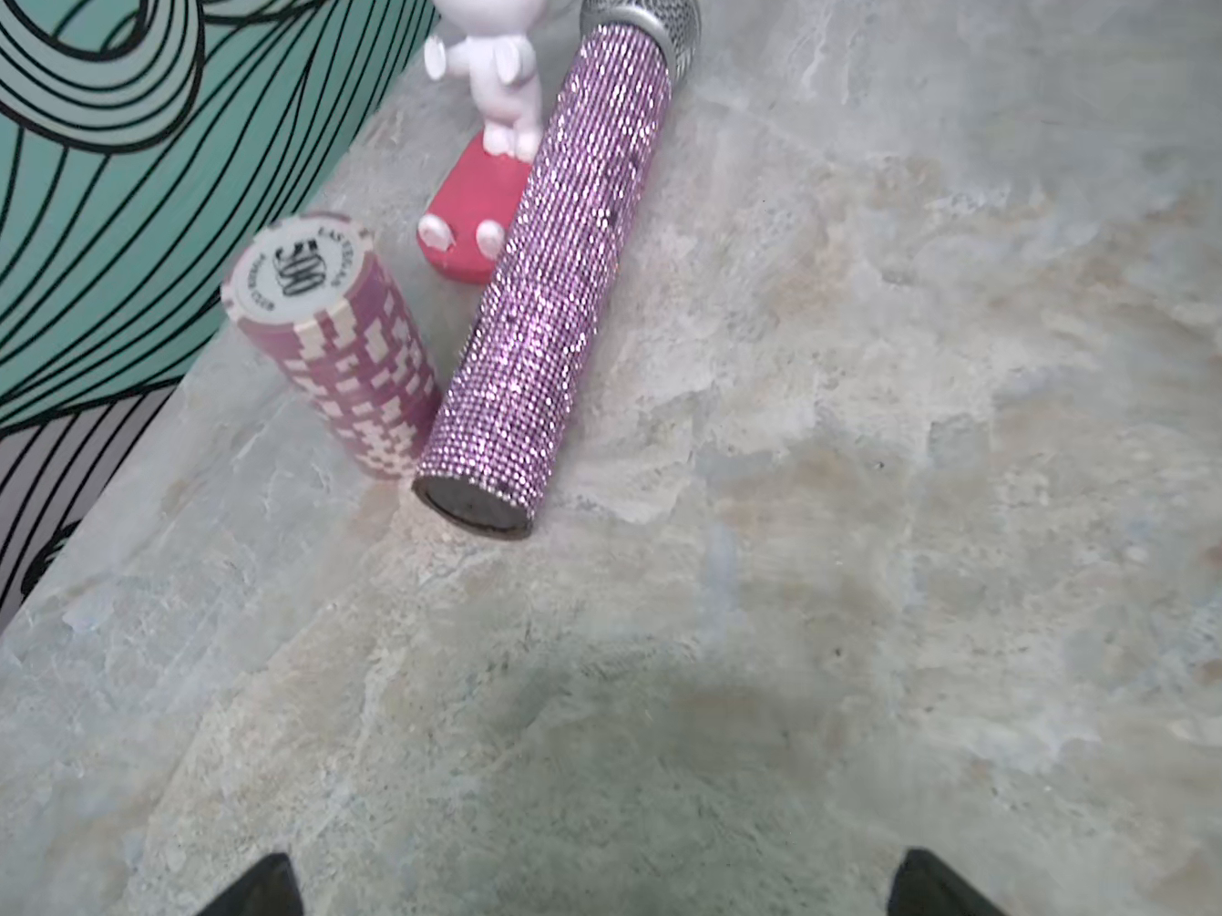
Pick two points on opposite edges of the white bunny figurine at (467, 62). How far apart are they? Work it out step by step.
Physical size ≈ 4.4 cm
Endpoints: (425, 62), (535, 62)
Size in pixels = 535 - 425 = 110 px
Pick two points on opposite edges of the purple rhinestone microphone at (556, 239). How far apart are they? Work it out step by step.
Physical size ≈ 3.7 cm
Endpoints: (512, 224), (618, 261)
Size in pixels = sqrt((618 - 512)^2 + (261 - 224)^2) = 112 px
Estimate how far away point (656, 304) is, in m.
0.23
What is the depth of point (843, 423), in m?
0.20
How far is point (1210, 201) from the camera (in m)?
0.22
